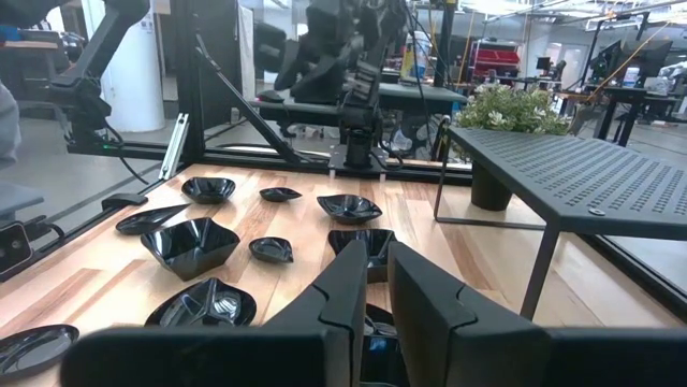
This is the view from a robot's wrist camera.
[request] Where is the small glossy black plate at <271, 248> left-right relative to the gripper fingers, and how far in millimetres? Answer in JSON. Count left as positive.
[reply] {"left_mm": 97}
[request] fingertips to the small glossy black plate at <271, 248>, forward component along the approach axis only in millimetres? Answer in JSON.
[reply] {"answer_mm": 266}
